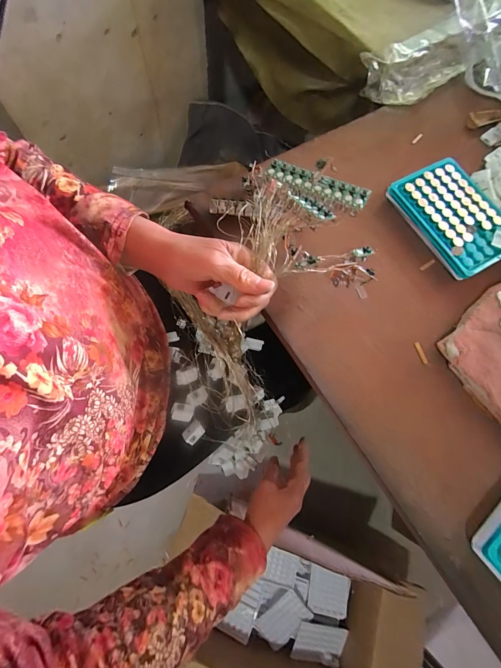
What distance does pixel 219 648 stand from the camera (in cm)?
75.4

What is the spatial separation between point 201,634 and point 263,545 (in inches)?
3.69

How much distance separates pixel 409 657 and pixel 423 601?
141mm

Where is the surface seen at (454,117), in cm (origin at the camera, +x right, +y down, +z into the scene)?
(27.9, -30.3, 40.9)

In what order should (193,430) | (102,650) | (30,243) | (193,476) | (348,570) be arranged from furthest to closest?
1. (193,476)
2. (348,570)
3. (193,430)
4. (102,650)
5. (30,243)

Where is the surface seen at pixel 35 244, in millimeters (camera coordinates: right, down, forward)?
(-156, -66, 202)

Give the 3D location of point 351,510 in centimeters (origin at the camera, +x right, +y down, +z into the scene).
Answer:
(28.2, 49.3, 94.2)

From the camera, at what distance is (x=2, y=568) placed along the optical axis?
0.575ft

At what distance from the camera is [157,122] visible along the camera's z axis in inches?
27.27

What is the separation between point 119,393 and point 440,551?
0.30 meters

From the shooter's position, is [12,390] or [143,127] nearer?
[12,390]

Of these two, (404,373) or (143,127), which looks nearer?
(404,373)

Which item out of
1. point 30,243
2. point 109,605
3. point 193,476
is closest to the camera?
point 30,243

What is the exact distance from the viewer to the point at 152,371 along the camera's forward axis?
0.37 meters

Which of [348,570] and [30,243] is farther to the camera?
[348,570]

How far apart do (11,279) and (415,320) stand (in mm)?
355

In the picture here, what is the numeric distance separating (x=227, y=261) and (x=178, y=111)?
0.74 meters

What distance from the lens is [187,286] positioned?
0.28 metres

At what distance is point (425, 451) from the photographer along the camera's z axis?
294 mm

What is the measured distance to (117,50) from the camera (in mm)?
533

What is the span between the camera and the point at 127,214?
26.8 centimetres

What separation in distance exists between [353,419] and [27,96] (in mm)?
826

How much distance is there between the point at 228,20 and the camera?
582 mm
